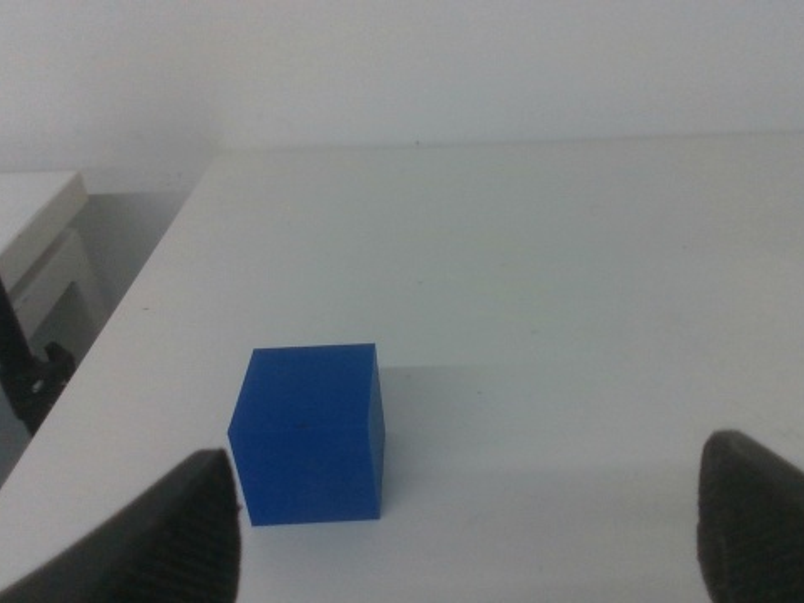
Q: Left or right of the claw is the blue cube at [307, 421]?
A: The answer is left.
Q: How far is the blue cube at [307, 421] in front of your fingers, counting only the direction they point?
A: Around 137 mm forward.
